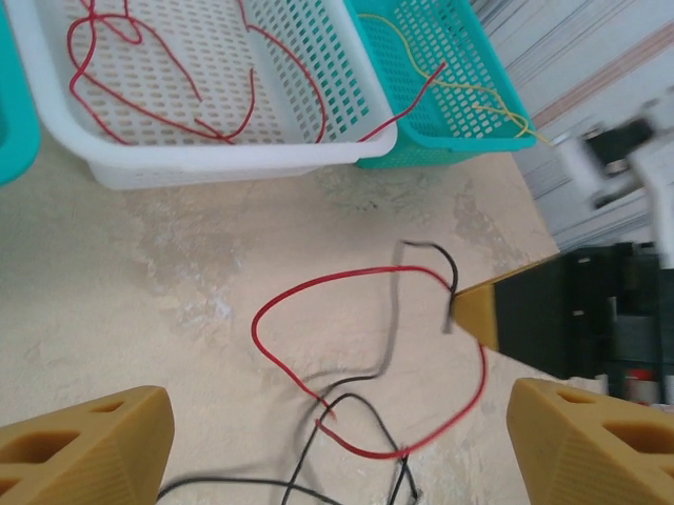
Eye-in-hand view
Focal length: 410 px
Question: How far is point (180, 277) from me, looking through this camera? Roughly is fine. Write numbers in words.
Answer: thirty-two centimetres

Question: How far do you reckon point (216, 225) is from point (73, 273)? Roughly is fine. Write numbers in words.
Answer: eleven centimetres

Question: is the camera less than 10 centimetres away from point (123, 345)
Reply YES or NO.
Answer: NO

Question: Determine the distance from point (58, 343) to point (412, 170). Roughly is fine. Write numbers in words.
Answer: forty-two centimetres

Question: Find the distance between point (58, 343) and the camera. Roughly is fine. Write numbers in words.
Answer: twenty-six centimetres

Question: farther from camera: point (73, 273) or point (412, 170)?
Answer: point (412, 170)

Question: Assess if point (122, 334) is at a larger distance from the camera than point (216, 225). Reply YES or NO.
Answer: NO

